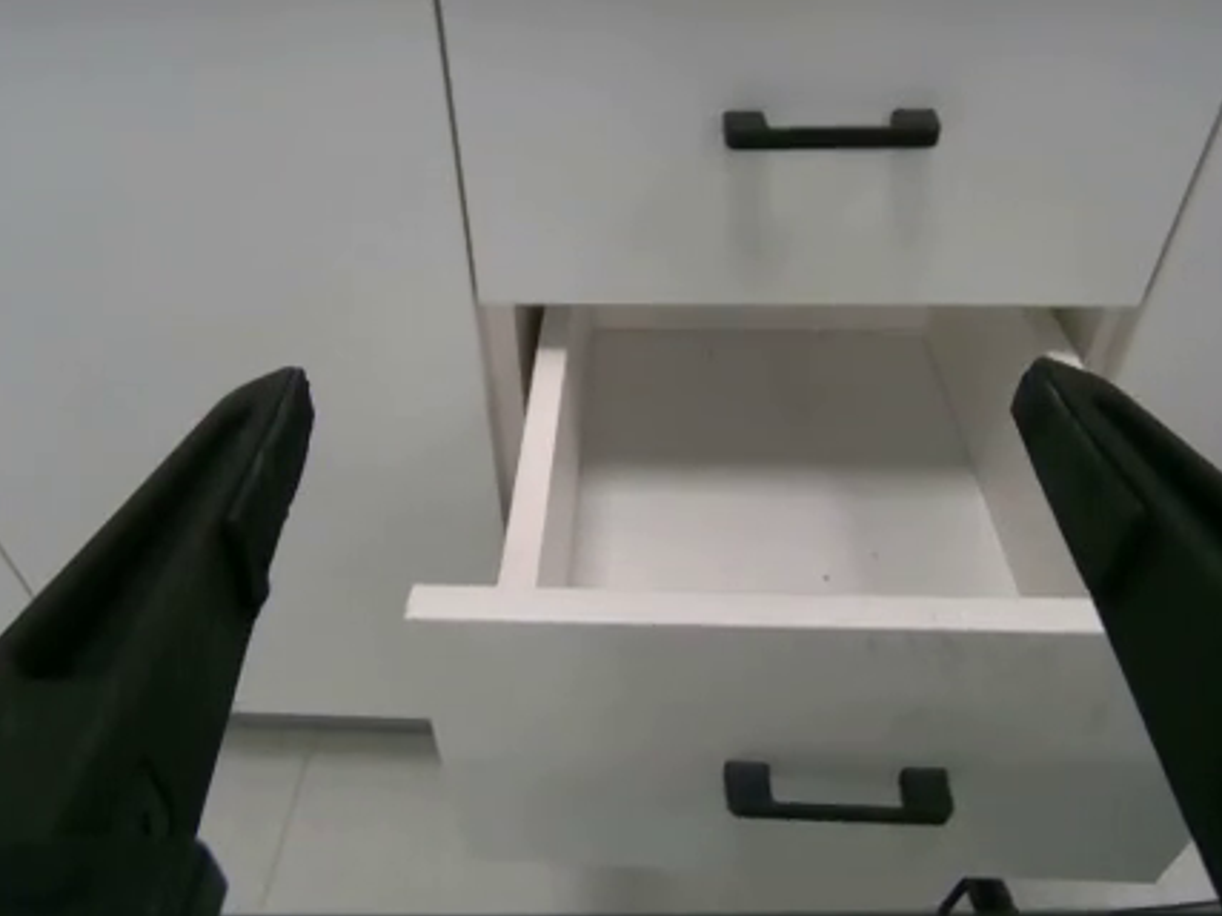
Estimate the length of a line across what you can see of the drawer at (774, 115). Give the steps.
Actual size ≈ 36.4 cm
Opposite edges: (456, 115), (1214, 115)
Apparent size = 1214 - 456 = 758 px
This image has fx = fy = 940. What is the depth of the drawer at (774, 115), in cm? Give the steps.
Distance from the camera = focal length * actual size / apparent size = 940 * 36.4 / 758 = 45.1 cm
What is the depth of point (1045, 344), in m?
0.556
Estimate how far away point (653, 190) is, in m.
0.480
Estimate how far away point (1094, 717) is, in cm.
38.4
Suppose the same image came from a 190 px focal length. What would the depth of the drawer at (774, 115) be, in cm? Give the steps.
Distance from the camera = focal length * actual size / apparent size = 190 * 36.4 / 758 = 9.1 cm
